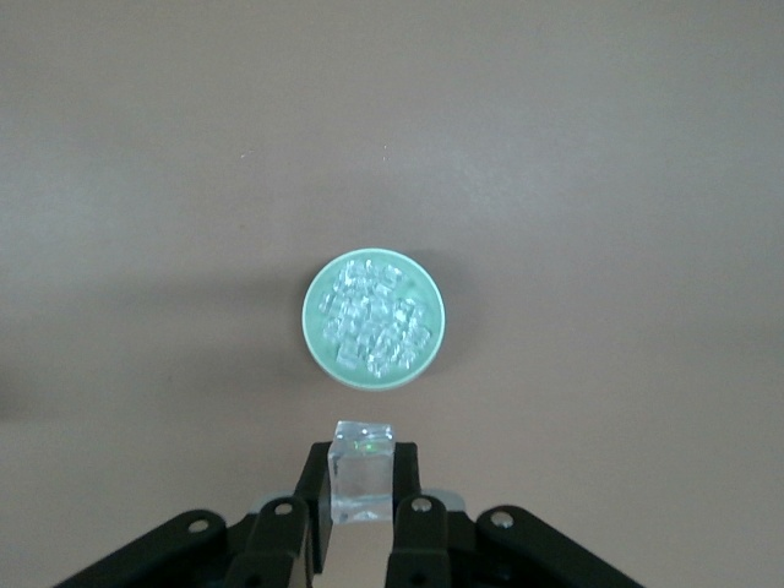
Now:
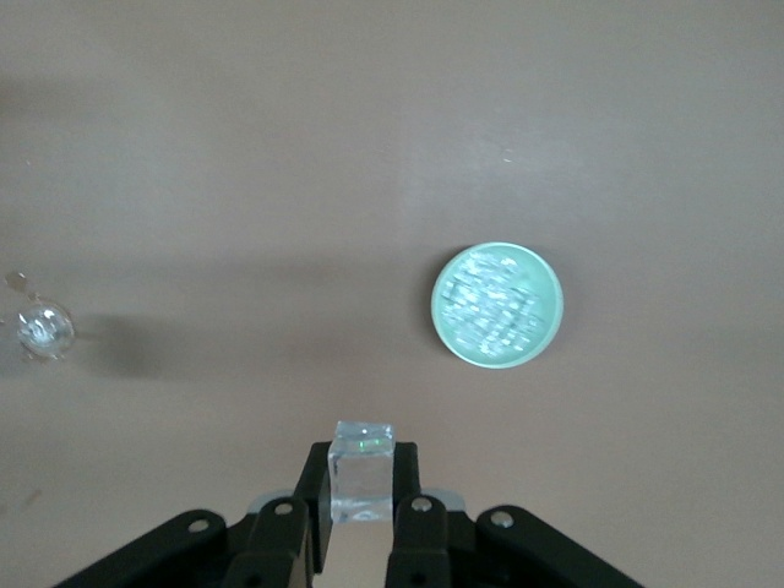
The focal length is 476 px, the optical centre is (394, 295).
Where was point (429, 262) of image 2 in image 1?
[302, 275]
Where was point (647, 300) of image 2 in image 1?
[550, 304]
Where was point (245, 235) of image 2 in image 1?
[104, 256]
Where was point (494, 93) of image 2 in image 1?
[362, 85]
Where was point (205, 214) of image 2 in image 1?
[57, 235]
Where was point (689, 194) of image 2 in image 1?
[585, 184]
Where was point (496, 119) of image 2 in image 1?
[367, 113]
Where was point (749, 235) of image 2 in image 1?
[654, 226]
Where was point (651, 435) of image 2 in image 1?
[568, 452]
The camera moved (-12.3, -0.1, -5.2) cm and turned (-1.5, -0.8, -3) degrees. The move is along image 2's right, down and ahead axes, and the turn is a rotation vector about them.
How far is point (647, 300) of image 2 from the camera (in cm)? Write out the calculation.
In image 1: (550, 304)
Lens distortion: small
Without the rotation = (550, 304) rotated by (1.5, 0.8, 3) degrees = (557, 300)
Parallax in x = 557 − 647 = -90 px
Pixels from centre = 557 − 394 = 163 px
Depth = (focal length × move right − pixels from centre × move ahead) ÷ parallax = (476 × (-12.3) − 163 × (-5.2)) ÷ (-90) = (-5854.8 − (-847.6)) ÷ (-90) = -5007.2 ÷ (-90) = 55.6 cm
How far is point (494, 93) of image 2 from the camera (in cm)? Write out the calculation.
In image 1: (362, 85)
Lens distortion: small
Without the rotation = (362, 85) rotated by (1.5, 0.8, 3) degrees = (380, 69)
Parallax in x = 380 − 494 = -114 px
Pixels from centre = 380 − 394 = -14 px
Depth = (focal length × move right − pixels from centre × move ahead) ÷ parallax = (476 × (-12.3) − (-14) × (-5.2)) ÷ (-114) = (-5854.8 − 72.8) ÷ (-114) = -5927.6 ÷ (-114) = 52.0 cm
